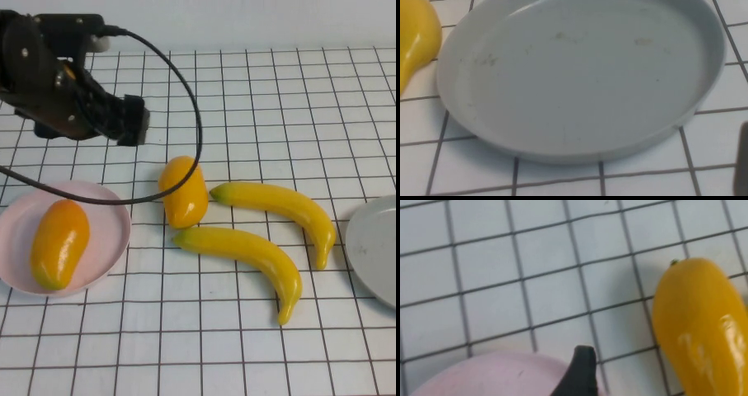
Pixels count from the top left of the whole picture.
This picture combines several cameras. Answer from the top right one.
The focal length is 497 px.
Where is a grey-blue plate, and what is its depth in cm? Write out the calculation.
Pixel: (581, 66)
Edge pixels: (437, 65), (723, 65)
Size in pixels = 723 - 437 = 286 px
Physical size ≈ 18.4 cm
Distance = focal length × physical size / size in pixels = 497 × 18.4 / 286 = 32.0 cm
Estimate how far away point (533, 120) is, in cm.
30.8
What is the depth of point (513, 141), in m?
0.30
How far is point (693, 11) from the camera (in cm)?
35.3
